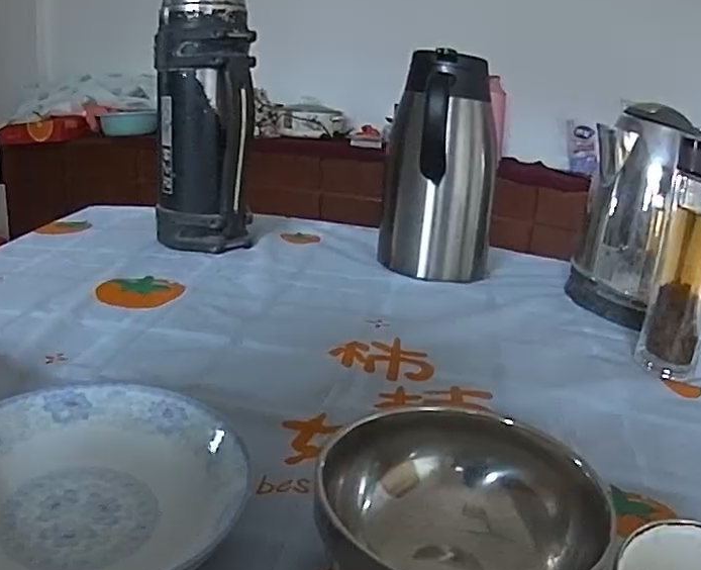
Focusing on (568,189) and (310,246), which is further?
(568,189)

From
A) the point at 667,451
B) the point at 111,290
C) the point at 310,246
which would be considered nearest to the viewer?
the point at 667,451

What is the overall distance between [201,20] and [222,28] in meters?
0.03

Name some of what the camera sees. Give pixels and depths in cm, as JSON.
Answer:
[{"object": "steel bowl", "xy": [458, 518], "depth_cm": 26.1}]

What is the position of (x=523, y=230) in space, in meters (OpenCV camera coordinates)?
(0.663, -0.226, 2.318)

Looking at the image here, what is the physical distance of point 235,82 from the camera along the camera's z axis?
2.204 feet

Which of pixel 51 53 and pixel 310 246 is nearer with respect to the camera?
pixel 310 246

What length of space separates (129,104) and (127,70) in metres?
0.31

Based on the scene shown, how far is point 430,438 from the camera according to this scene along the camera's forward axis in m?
0.29

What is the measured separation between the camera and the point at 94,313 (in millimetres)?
521

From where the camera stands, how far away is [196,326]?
0.51 meters

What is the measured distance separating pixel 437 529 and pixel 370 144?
227.7 cm

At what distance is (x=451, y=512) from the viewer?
26.3cm

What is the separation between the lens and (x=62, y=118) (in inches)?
100.94

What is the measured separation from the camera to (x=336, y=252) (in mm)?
773

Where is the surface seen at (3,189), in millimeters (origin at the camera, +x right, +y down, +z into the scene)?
(-1723, -568, 2794)

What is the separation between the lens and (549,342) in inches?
22.08

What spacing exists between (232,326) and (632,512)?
1.129 feet
